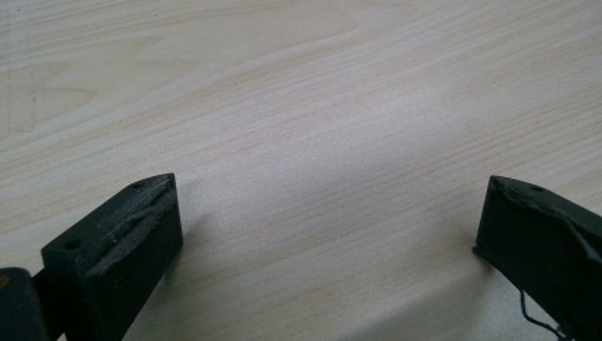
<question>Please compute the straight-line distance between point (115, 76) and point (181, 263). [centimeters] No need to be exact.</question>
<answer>9 centimeters</answer>
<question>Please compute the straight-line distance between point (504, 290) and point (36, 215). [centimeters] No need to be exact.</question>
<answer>16 centimeters</answer>
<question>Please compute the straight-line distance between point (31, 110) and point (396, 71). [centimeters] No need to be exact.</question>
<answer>16 centimeters</answer>
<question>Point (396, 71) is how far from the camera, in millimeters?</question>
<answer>134 millimeters</answer>
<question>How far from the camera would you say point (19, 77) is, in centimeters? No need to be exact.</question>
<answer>14 centimeters</answer>
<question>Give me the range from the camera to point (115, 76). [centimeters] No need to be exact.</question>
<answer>14 centimeters</answer>
